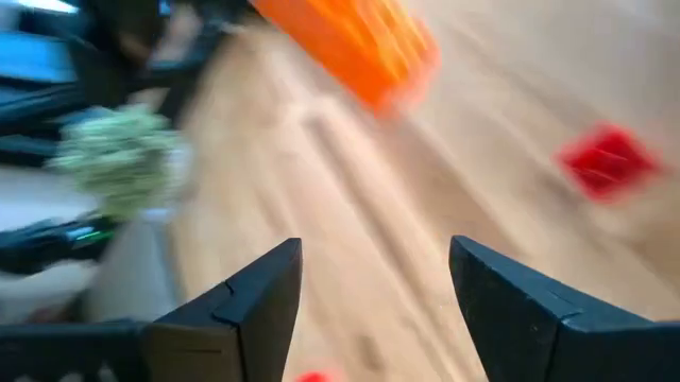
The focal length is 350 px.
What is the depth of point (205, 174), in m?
0.488
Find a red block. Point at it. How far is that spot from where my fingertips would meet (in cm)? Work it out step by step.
Where the fingertips would meet: pixel (380, 251), depth ≈ 10.9 cm
Red block: pixel (608, 162), depth ≈ 18.4 cm
Ahead = object depth - fingertip depth = 18.4 - 10.9 = 7.5 cm
Right of the fingertips ≈ 13.0 cm
Down from the fingertips ≈ -3.4 cm
Straight-line distance = sqrt(ahead^2 + right^2 + down^2) = sqrt(7.5^2 + 13.0^2 + (-3.4)^2) = 15.4 cm
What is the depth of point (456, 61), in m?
0.269
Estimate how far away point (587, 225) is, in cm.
20.5
